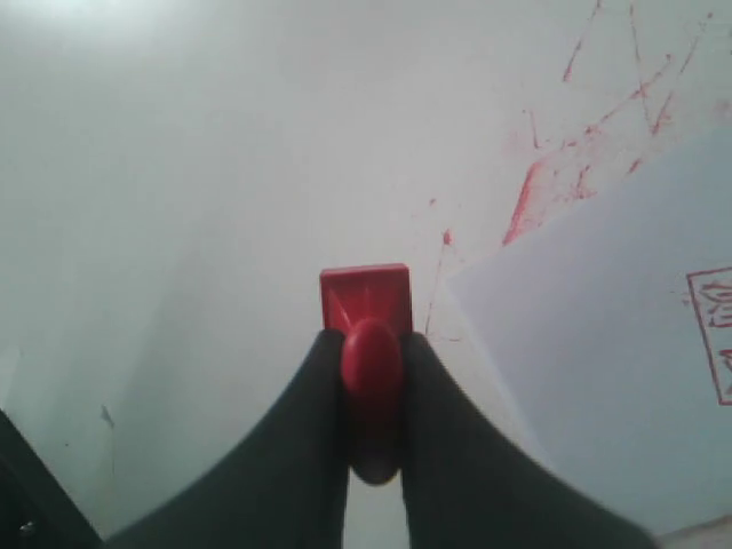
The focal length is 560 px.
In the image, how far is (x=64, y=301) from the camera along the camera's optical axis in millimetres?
336

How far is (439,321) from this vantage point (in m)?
0.214

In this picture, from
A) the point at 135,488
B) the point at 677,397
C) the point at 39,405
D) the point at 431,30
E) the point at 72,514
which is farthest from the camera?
the point at 39,405

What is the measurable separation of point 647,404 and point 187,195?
21.9cm

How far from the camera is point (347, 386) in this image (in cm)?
9.9

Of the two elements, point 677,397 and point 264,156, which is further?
point 264,156

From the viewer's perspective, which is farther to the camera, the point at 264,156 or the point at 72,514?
the point at 72,514

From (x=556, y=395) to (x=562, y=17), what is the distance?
127 millimetres

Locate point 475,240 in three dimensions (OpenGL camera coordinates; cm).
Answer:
(4.0, 0.4, -20.6)

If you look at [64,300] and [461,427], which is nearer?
[461,427]

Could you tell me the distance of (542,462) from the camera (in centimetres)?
19.6

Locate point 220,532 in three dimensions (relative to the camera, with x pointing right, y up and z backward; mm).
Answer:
(-16, -30, -61)

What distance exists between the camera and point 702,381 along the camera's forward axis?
0.172 meters

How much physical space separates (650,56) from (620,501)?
0.142 m

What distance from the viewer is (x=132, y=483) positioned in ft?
1.007

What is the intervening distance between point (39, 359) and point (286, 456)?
1.102 feet

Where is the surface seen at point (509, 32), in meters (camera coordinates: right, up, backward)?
(0.051, 0.077, -0.199)

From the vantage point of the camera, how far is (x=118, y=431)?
1.024ft

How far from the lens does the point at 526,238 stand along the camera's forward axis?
0.646 feet

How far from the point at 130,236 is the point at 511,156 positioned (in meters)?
0.207

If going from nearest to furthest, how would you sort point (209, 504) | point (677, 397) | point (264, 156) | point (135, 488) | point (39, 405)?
point (209, 504) → point (677, 397) → point (264, 156) → point (135, 488) → point (39, 405)

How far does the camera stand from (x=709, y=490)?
171mm

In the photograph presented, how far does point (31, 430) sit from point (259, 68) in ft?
0.886
